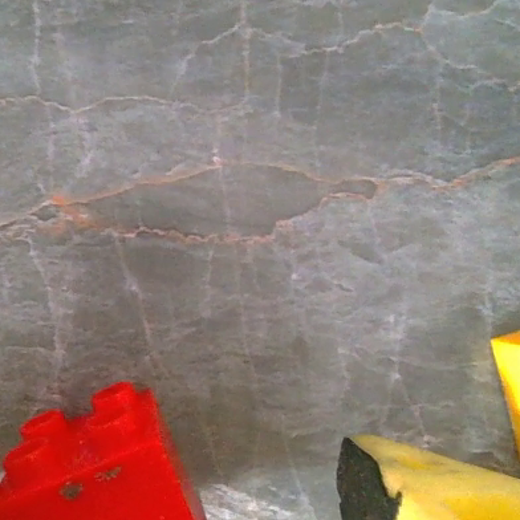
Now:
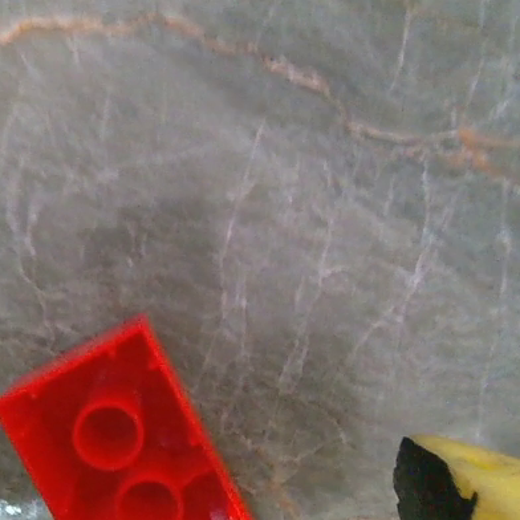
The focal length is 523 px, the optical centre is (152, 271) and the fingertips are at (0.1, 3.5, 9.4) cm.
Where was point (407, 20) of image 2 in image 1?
out of view
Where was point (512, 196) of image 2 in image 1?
[126, 244]
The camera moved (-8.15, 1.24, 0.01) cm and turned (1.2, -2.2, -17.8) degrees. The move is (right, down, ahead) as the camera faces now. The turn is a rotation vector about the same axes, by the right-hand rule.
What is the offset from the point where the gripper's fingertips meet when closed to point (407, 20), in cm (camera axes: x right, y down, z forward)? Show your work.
In image 1: out of view, so can't triangulate
Estimated depth ≈ 11.6 cm
Right of the camera = (x - centre x) × depth / focal length = (407 - 152) × 11.6 / 523 = 5.7 cm
Down from the camera = (y - centre y) × depth / focal length = (20 - 271) × 11.6 / 523 = -5.6 cm
From the fingertips = (right, down, depth) - fingertips = (5.7, -5.6, 11.6) - (0.1, 3.5, 9.4) = (5.6, -9.1, 2.2) cm
Is that point where the fingertips would close? no
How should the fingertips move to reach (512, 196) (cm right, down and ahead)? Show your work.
In image 1: (126, 244)
Lens distortion: small
With the camera's turn undone = (126, 244) rotated by (-1.2, 2.2, 17.8) degrees = (154, 251)
Disparity in x = 154 - 512 = -358 px
Pixels from centre = 154 - 152 = 2 px
Depth = (focal length × move right - pixels from centre × move ahead) / disparity = (523 × (-8.15) - 2 × 0.01) / (-358) = (-4262.45 - 0.02) / (-358) = -4262.47 / (-358) = 11.9 cm
Right of the camera = (x - centre x) × depth / focal length = (512 - 152) × 11.9 / 523 = 8.2 cm
Down from the camera = (y - centre y) × depth / focal length = (196 - 271) × 11.9 / 523 = -1.7 cm
From the fingertips = (right, down, depth) - fingertips = (8.2, -1.7, 11.9) - (0.1, 3.5, 9.4) = (8.1, -5.2, 2.5) cm
Is that point where the fingertips would close? no
